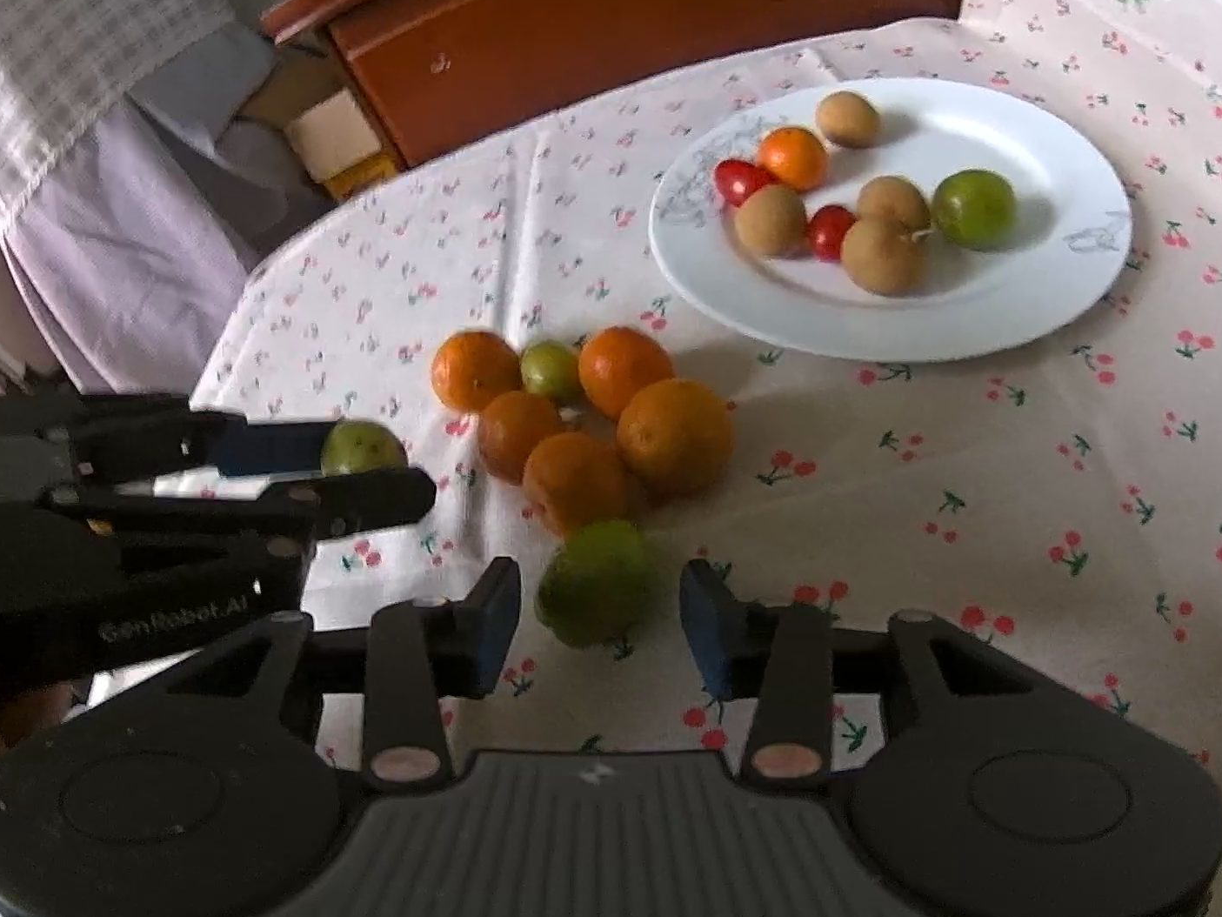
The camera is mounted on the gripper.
- Suppose a robot labels objects in order along a horizontal pass, and the green fruit at (596, 588) gets an earlier label than the red cherry tomato at (828, 227). Did it start at the right or left? Answer in JSON.
- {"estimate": "left"}
- With +z pointing forward from the camera, does the green fruit at (596, 588) have the lesser z coordinate compared with the red cherry tomato at (828, 227)? Answer in JSON.
- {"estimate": "yes"}
- If I add a logo on one half, which half keeps it off the red cherry tomato at (828, 227), left or right? Answer in JSON.
- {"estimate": "left"}
- A list sorted from nearest to farthest from the camera puts the green fruit at (596, 588) before the red cherry tomato at (828, 227). Is that order correct or wrong? Answer in JSON.
- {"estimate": "correct"}
- Suppose another picture is butted against this photo's left edge. Is the white plate at (978, 301) nearer that shared border than the opposite edge? Answer in JSON.
- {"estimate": "no"}
